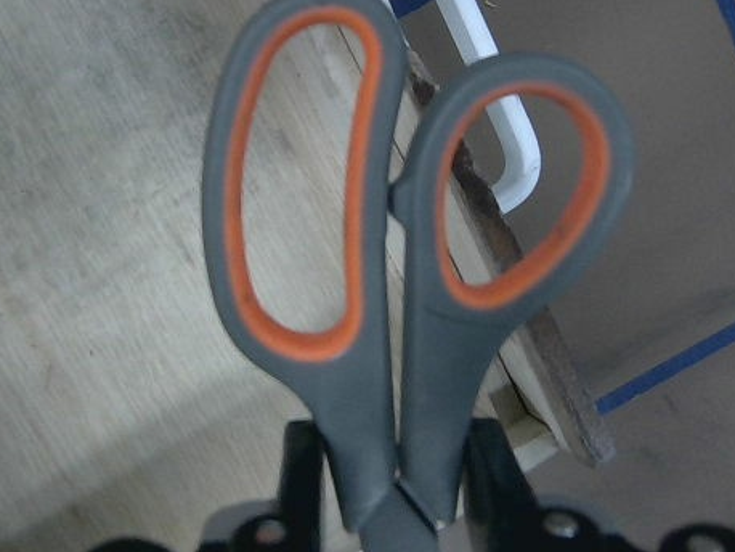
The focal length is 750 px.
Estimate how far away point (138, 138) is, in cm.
25.4
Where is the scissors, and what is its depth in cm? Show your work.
Pixel: (395, 485)
Edge pixels: (203, 186), (506, 336)
Apparent size = sqrt((506 - 203)**2 + (336 - 186)**2) = 338 px
Physical size ~ 6.5 cm
Distance from the camera = focal length * physical size / apparent size = 750 * 6.5 / 338 = 14.4 cm
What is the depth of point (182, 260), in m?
0.26
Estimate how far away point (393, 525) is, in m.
0.15
